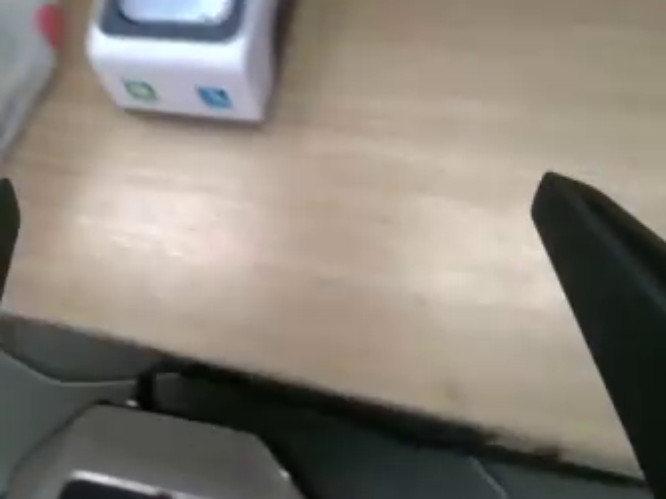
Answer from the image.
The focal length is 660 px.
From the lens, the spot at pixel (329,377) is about 34 centimetres away.
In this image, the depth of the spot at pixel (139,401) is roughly 102 centimetres.
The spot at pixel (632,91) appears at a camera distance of 38 centimetres.
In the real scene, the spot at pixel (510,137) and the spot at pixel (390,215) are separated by 8 centimetres, point to point.
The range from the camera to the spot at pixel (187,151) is 39 centimetres.
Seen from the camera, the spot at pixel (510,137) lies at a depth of 38 centimetres.
